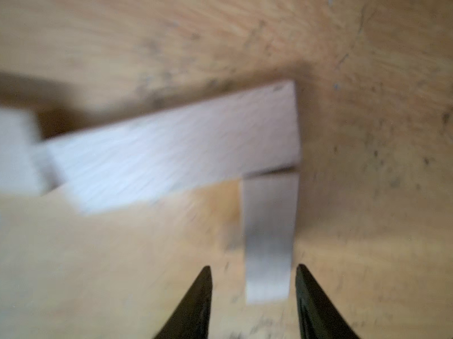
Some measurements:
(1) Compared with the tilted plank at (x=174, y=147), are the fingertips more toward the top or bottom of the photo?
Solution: bottom
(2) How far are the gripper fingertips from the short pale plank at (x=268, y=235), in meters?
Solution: 0.024 m
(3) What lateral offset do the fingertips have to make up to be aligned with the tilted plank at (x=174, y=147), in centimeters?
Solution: 2.8 cm to the left
